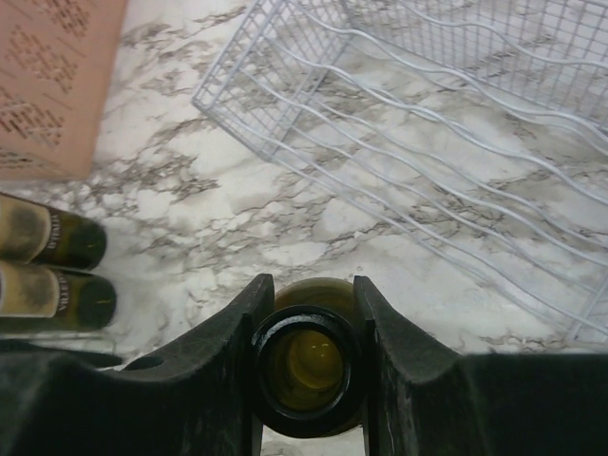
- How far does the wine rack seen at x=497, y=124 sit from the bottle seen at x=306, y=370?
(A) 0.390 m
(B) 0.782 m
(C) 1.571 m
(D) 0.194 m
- A
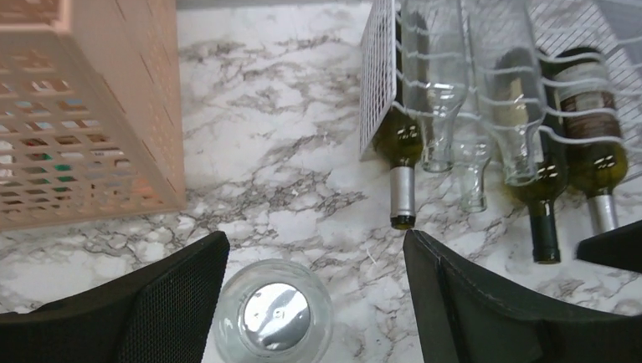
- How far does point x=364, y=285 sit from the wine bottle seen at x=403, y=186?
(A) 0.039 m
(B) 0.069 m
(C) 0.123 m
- C
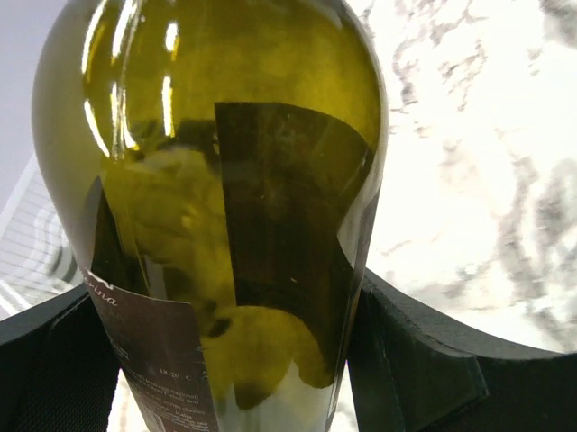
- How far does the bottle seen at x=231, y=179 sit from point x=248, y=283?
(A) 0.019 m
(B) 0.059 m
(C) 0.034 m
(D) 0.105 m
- A
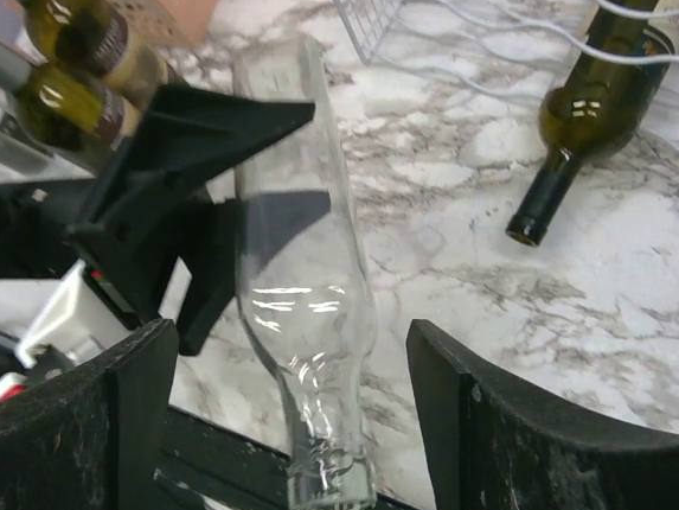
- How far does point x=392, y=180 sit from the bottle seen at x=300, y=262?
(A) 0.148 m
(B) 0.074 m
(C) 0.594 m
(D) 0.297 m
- D
